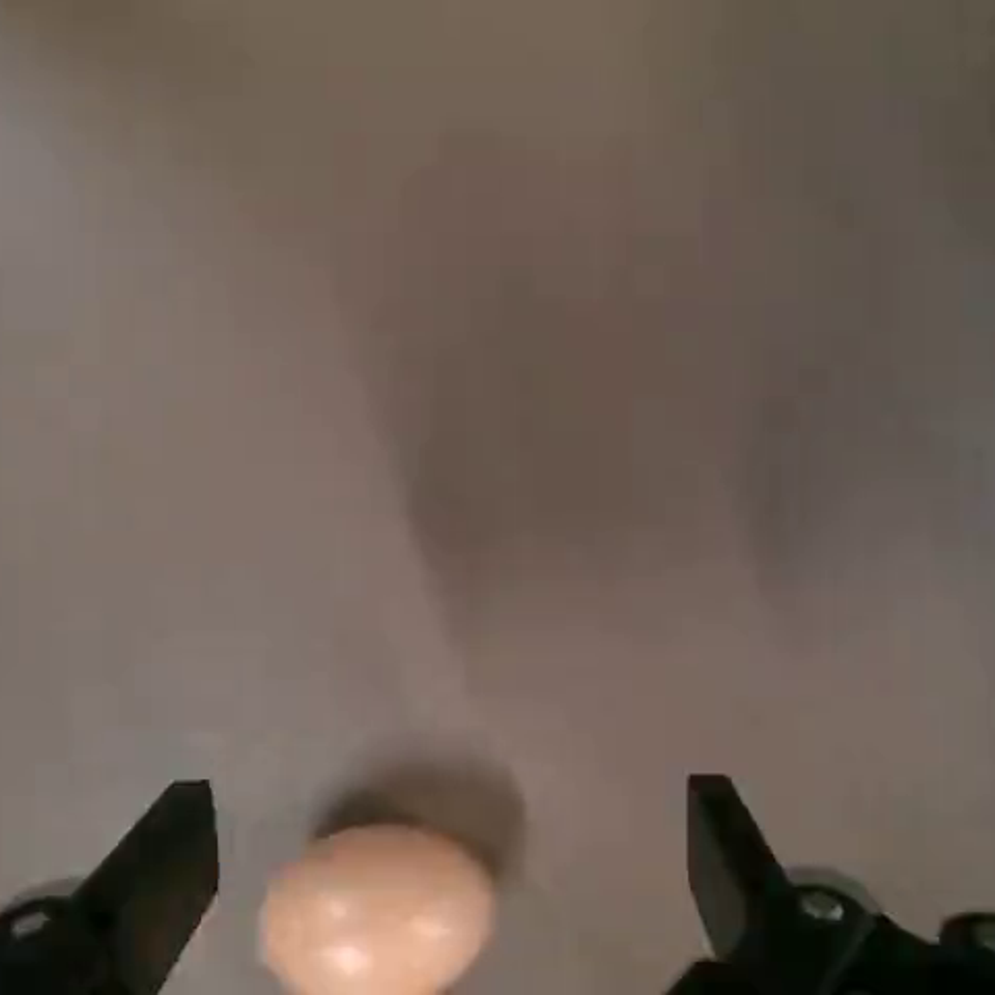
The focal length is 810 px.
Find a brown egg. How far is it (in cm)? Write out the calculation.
Location: (386, 906)
Edge pixels: (264, 910), (492, 910)
Size in the image = 492 − 264 = 228 px
True size ≈ 5.6 cm
Distance = focal length × true size ÷ size in the image = 810 × 5.6 ÷ 228 = 19.9 cm
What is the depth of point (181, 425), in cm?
22.6
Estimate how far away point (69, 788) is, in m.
0.23
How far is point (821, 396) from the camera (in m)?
0.22
